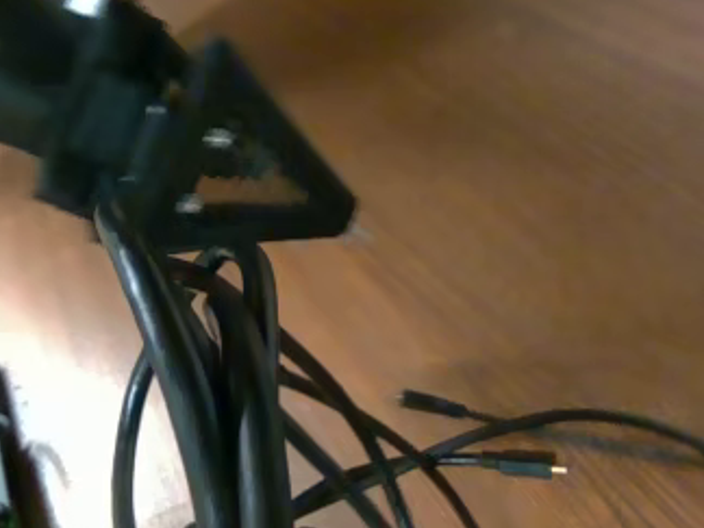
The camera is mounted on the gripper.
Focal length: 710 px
Relative to the camera, pixel (461,303) sits at a depth of 50.1 centimeters.
The distance between the lens and pixel (55,74) is 21.0 centimeters.
The actual distance between pixel (461,303) and pixel (487,192) is close to 10.2 centimeters.
The actual distance between pixel (55,74) and pixel (620,70) is close to 49.7 centimeters.
